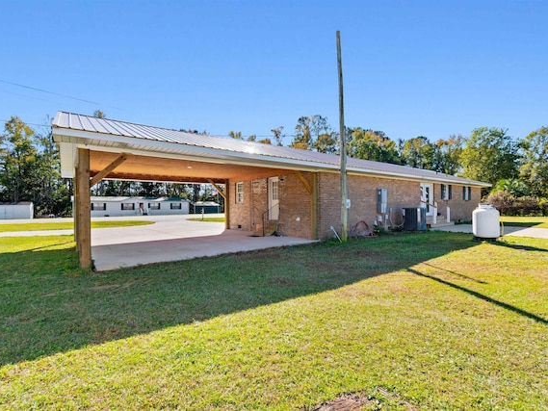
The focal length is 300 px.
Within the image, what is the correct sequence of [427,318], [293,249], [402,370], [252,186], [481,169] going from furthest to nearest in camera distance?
1. [481,169]
2. [252,186]
3. [293,249]
4. [427,318]
5. [402,370]

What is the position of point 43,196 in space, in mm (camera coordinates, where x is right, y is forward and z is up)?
(-29062, 37547, 1095)

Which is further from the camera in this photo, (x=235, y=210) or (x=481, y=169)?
(x=481, y=169)

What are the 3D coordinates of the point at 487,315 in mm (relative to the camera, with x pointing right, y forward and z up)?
(2529, 3544, -1299)

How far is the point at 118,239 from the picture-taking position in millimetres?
11456

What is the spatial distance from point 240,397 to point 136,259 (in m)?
5.99

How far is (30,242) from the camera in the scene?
1153 cm

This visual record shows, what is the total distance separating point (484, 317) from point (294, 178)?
27.0ft

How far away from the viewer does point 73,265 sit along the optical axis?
22.0ft

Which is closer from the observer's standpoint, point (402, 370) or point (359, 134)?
point (402, 370)

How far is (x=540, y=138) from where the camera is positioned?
1336 inches

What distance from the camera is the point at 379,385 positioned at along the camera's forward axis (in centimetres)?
222

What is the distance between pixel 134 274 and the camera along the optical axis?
584 centimetres

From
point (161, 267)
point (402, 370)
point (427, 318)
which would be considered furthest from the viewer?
point (161, 267)

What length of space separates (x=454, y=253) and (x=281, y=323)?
6.08 meters

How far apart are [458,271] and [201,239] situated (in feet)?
27.5

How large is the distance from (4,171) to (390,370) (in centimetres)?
4912

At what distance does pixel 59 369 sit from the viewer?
2.50 metres

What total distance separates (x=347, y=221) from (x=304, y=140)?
32.1 metres

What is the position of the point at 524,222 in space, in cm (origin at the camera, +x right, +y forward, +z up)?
(1378, 1649, -95)

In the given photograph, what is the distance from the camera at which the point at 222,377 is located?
2.35 metres

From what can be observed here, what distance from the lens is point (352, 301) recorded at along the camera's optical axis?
13.4 feet

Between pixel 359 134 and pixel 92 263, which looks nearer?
pixel 92 263
